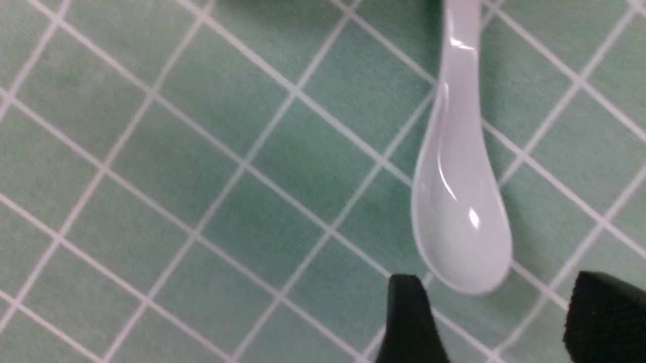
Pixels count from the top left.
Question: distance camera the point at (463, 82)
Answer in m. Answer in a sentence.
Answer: The camera sees the point at (463, 82) at a depth of 0.190 m.

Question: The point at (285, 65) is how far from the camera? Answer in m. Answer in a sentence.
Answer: The camera depth at the point at (285, 65) is 0.199 m.

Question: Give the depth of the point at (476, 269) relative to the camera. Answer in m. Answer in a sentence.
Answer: The point at (476, 269) sits 0.185 m from the camera.

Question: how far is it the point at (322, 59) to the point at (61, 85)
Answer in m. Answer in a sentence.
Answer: Going straight from the point at (322, 59) to the point at (61, 85) covers 0.113 m.

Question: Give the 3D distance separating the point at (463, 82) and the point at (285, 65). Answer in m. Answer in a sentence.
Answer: The straight-line distance between the point at (463, 82) and the point at (285, 65) is 0.076 m.

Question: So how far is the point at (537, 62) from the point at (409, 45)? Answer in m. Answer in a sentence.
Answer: A string stretched from the point at (537, 62) to the point at (409, 45) would measure 0.057 m.

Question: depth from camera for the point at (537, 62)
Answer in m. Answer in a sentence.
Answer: The point at (537, 62) appears at a camera distance of 0.201 m.

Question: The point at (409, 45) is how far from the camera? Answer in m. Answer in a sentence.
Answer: The camera sees the point at (409, 45) at a depth of 0.199 m.

